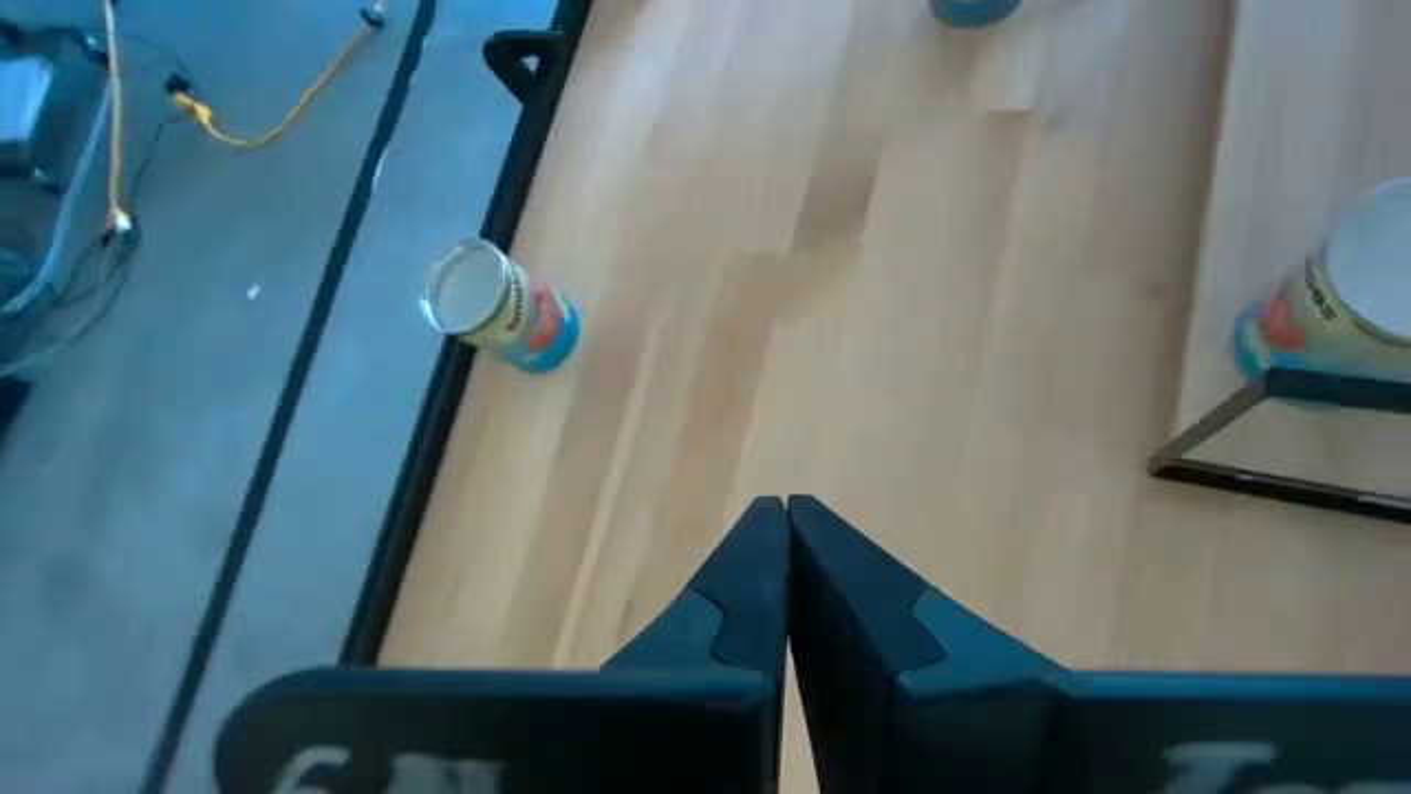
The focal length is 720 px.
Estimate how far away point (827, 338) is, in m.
0.487
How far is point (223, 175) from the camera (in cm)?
214.2
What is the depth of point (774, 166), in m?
0.536
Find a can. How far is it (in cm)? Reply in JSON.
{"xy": [488, 305], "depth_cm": 47.1}
